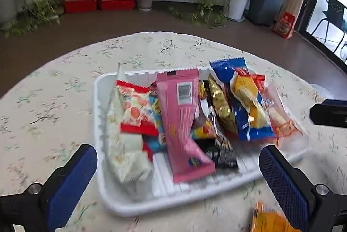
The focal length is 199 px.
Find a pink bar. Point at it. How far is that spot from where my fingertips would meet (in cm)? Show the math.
Where the fingertips would meet: at (177, 142), depth ≈ 13.1 cm
Pink bar: at (180, 128), depth ≈ 17.7 cm
Forward = object depth − fingertip depth = 17.7 − 13.1 = 4.6 cm
Right of the fingertips ≈ 0.2 cm
Down from the fingertips ≈ -0.1 cm
Straight-line distance = √(forward² + right² + down²) = √(4.6² + 0.2² + (-0.1)²) = 4.6 cm
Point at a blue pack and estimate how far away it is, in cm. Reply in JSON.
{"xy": [243, 103], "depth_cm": 23.0}
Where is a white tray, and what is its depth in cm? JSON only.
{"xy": [107, 193], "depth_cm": 13.9}
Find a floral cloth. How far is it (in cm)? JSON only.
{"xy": [33, 109], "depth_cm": 22.2}
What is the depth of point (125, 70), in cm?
31.9
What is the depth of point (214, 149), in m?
0.197
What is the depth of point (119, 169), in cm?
15.2
